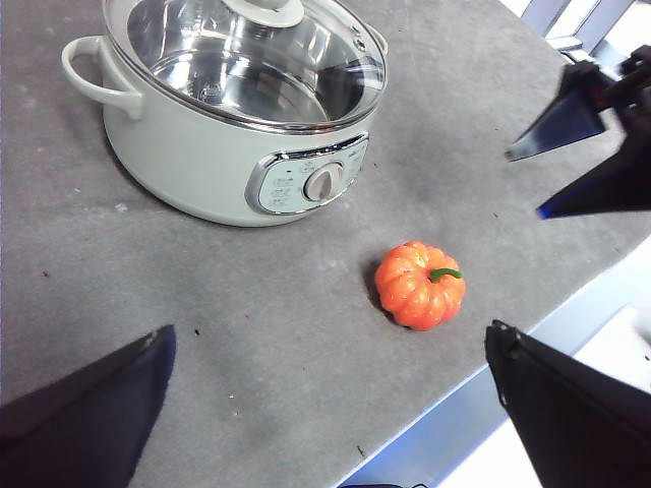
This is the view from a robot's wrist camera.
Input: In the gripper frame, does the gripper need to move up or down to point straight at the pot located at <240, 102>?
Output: For pointing at the pot located at <240, 102>, the required vertical shift in the gripper's own frame is up.
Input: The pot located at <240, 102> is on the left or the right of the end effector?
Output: Looks like left.
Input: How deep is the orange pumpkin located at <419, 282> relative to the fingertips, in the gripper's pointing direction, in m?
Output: The orange pumpkin located at <419, 282> is 0.258m ahead.
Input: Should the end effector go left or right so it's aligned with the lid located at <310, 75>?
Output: For the lid located at <310, 75>, it's left.
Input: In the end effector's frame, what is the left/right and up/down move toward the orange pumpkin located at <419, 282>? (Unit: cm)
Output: Move the gripper 7.7cm to the right and 10.4cm down.
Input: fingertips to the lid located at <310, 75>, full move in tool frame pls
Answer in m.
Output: Measured from the fingertips in the gripper frame, the lid located at <310, 75> lies 0.024m to the left, 0.068m up and 0.411m forward.
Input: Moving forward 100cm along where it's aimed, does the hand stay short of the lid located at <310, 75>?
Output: no
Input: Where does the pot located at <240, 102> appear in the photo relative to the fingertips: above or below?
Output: In the photo, the pot located at <240, 102> is above the fingertips.
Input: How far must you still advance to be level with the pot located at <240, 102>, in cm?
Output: About 38.9cm along the axis.
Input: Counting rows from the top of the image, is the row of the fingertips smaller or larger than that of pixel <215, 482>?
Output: The row number is smaller for the fingertips.
